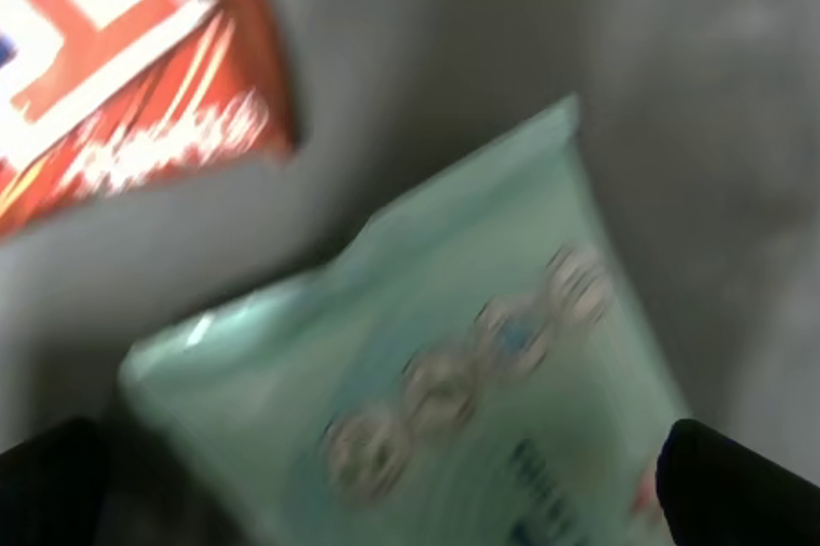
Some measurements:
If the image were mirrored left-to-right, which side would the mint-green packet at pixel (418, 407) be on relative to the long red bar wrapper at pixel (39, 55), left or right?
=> left
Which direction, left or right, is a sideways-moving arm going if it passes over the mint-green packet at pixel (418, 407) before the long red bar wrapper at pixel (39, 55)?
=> left
